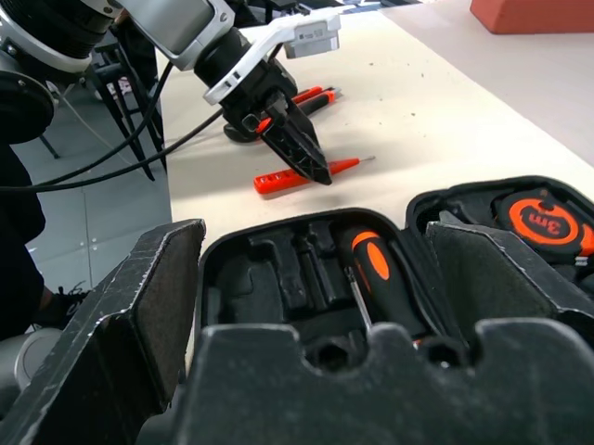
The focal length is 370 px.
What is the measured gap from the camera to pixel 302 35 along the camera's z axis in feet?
0.834

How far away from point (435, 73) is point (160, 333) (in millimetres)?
541

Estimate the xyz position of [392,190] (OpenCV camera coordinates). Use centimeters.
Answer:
(9.0, -2.8, 33.8)

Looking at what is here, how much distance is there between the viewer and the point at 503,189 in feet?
0.930

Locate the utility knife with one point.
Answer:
(302, 97)

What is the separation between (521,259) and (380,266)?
0.562 ft

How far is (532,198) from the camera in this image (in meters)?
0.272

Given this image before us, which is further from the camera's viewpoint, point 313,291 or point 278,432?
point 313,291

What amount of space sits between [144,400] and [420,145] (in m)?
0.377

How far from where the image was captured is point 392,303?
22.1 centimetres

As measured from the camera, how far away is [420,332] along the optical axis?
0.211 metres

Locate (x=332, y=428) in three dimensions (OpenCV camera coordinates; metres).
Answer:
(0.004, 0.022, 0.039)

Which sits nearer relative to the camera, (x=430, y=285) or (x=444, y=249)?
(x=444, y=249)

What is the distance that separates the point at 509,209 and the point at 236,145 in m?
0.265

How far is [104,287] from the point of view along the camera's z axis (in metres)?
0.063

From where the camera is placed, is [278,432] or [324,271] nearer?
[278,432]

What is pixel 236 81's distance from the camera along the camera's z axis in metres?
0.255

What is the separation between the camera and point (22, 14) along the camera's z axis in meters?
0.238

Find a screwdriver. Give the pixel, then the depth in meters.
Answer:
[371,269], 0.237 meters
